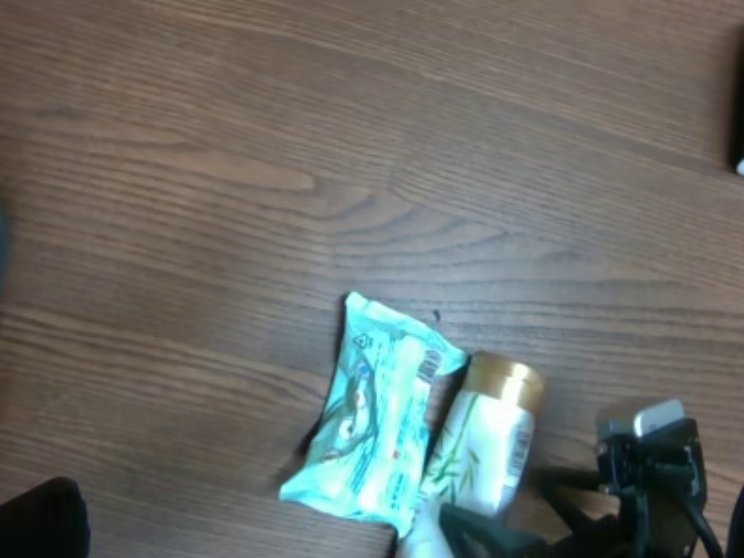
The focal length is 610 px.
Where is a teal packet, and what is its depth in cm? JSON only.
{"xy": [355, 483], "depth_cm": 34.8}
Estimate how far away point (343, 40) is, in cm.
40.4
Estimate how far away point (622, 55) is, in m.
0.441
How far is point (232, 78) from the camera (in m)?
0.389
